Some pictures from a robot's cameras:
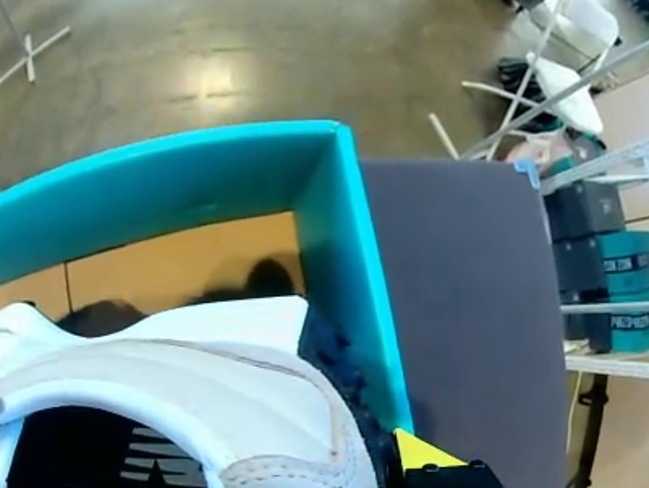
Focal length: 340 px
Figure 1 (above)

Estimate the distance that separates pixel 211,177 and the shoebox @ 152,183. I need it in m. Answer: 0.034m.
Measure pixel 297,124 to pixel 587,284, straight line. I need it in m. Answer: 1.364m.
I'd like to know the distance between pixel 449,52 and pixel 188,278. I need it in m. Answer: 1.799m.
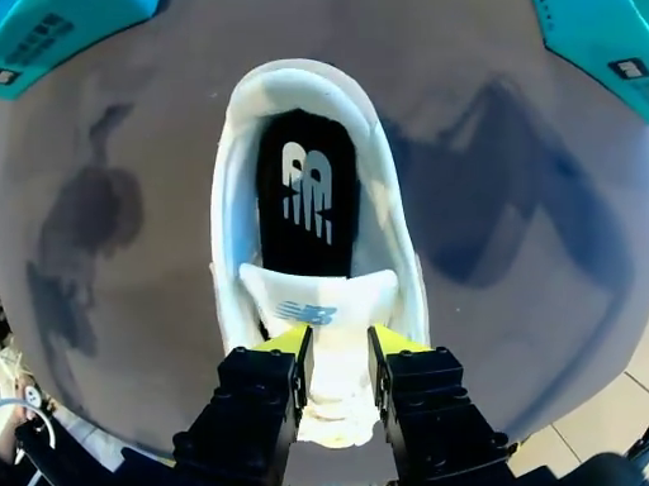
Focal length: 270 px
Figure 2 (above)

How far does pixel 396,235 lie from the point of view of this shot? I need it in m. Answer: 0.112m.
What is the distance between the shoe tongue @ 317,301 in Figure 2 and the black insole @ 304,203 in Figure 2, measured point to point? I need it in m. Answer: 0.070m.
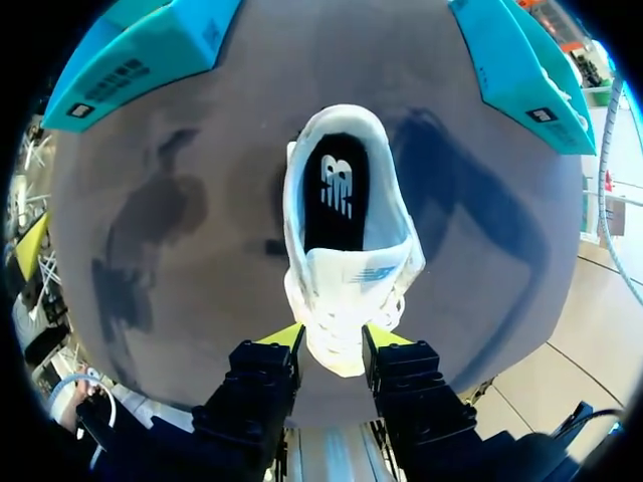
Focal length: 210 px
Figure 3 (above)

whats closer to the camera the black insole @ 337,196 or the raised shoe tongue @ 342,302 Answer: The raised shoe tongue.
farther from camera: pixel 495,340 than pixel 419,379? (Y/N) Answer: Y.
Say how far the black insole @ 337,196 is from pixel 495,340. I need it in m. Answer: 0.478m.
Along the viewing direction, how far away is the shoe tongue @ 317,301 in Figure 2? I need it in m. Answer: 0.103m.
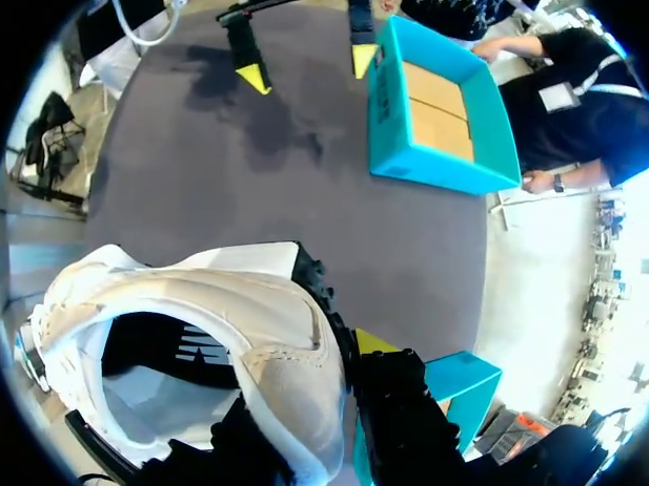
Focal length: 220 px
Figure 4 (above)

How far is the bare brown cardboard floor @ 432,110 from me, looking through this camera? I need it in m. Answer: 0.421m.
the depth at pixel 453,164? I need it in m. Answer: 0.287m.
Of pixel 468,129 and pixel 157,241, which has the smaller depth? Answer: Pixel 157,241.
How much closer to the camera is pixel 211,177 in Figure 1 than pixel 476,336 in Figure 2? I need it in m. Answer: 0.045m.
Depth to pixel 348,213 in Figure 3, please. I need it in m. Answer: 0.197m.
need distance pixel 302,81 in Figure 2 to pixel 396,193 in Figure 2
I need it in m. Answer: 0.061m.
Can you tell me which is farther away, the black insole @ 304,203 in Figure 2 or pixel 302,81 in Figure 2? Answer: The black insole @ 304,203 in Figure 2.
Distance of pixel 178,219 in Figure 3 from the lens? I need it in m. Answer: 0.210m.
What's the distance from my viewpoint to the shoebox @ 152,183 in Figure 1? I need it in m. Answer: 0.171m.
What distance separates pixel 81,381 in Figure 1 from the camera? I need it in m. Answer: 0.067m.
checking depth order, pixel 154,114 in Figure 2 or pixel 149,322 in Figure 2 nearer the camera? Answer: Pixel 154,114 in Figure 2.
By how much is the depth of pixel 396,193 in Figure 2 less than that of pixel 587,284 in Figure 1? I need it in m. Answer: 0.930m.
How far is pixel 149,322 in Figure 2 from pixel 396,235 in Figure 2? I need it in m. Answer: 0.252m.
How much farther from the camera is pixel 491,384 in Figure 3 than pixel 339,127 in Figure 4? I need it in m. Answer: 1.186m.
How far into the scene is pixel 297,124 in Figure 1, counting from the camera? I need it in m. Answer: 0.162m.
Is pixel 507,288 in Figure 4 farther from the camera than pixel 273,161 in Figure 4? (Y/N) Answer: Y.
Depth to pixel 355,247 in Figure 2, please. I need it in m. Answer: 0.156m.
